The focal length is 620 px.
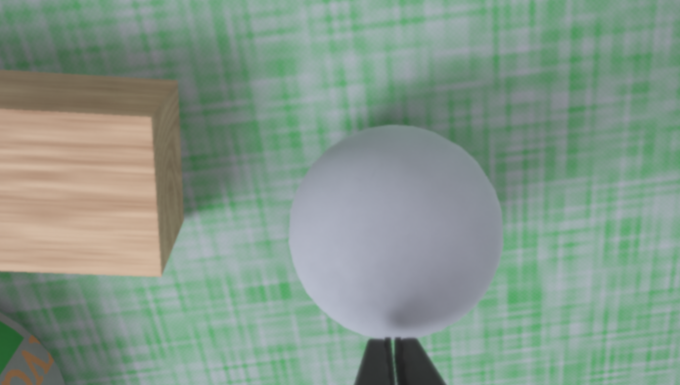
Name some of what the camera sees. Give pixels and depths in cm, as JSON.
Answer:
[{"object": "block", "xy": [55, 172], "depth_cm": 15.3}, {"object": "ball", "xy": [395, 232], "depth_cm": 13.8}]

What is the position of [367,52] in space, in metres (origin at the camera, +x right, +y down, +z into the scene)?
(0.008, -0.039, 0.173)

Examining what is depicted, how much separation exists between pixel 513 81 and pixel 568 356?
0.108 metres

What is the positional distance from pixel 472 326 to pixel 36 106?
0.153 metres

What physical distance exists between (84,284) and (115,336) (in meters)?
0.023

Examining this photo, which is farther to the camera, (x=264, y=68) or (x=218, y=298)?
(x=218, y=298)

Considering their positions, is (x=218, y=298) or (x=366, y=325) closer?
(x=366, y=325)

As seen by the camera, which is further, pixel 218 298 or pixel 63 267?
pixel 218 298

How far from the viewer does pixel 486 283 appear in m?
0.153

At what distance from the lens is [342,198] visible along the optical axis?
0.143 m

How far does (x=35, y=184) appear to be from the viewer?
0.506 ft

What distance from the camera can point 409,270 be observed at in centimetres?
13.9

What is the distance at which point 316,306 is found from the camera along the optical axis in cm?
21.2

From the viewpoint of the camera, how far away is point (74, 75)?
172 millimetres

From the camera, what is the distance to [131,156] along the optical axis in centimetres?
15.2

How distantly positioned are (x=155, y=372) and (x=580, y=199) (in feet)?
0.516

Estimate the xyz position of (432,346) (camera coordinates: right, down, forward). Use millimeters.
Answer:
(33, 55, 221)

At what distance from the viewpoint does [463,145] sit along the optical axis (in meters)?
0.187
